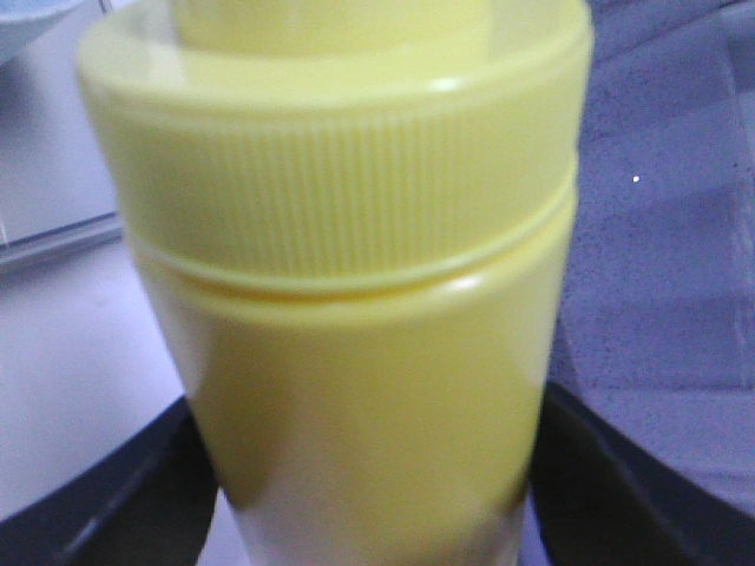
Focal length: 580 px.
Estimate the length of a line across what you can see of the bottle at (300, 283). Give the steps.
Real span ≈ 6.0 cm
Edge pixels: (144, 283), (560, 283)
Apparent span = 560 - 144 = 416 px
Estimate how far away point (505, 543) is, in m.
0.106
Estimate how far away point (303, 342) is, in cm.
6.5
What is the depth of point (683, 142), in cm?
53.2
